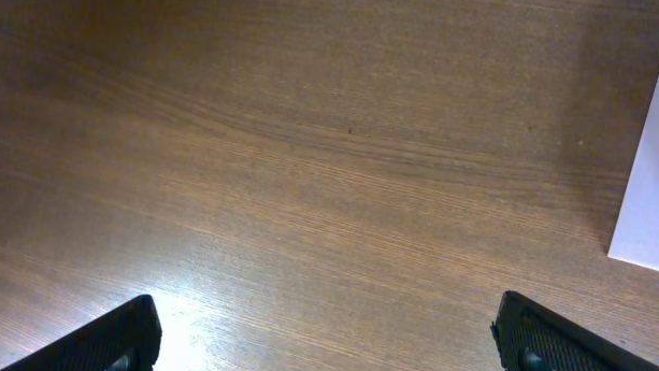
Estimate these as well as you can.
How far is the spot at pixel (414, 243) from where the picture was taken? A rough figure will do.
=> 31 cm
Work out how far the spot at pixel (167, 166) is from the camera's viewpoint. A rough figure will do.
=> 37 cm
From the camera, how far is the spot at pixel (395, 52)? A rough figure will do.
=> 33 cm
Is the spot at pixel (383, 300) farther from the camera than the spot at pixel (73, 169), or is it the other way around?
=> the spot at pixel (73, 169)
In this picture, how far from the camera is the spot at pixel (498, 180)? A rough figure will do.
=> 30 cm
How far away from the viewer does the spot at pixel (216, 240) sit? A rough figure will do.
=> 35 cm
